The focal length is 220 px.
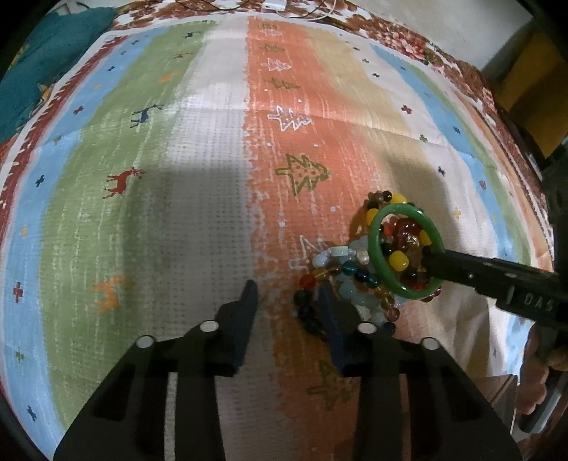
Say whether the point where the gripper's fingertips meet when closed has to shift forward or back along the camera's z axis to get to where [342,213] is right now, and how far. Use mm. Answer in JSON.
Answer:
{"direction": "forward", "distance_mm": 29}

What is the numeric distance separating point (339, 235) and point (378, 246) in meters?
0.030

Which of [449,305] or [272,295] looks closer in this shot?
[272,295]

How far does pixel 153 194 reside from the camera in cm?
13.1

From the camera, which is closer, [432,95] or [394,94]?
[394,94]

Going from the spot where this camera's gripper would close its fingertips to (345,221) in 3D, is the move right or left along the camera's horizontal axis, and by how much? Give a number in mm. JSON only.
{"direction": "right", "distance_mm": 43}

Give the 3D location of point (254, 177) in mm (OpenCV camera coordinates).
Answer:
(-24, -42, 154)

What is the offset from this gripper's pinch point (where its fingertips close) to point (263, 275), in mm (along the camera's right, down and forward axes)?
(-14, -10, -1)

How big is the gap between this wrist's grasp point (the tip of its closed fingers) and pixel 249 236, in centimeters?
4.2

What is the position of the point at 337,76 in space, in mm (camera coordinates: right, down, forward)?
(73, -232, 253)

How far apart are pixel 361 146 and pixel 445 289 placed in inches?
6.29

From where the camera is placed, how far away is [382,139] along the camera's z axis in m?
0.211

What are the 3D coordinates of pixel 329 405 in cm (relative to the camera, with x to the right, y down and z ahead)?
(2.7, 10.9, 10.6)

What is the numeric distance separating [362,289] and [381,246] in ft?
0.106

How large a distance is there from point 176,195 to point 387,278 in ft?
0.494

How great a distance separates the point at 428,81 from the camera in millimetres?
398

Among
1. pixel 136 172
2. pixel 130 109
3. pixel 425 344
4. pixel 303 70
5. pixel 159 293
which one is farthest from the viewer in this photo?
pixel 303 70

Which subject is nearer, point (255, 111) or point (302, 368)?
point (302, 368)

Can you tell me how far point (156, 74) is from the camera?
0.601 ft

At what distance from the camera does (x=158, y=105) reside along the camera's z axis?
0.533 feet

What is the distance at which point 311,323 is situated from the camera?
120 millimetres

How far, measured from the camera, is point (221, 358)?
60mm

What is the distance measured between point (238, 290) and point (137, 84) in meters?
0.271

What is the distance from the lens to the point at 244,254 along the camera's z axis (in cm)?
13.2

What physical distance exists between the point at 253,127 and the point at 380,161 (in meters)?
0.125

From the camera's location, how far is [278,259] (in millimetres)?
136

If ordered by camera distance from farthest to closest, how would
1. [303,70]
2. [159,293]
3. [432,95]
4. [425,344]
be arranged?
[432,95] → [303,70] → [159,293] → [425,344]
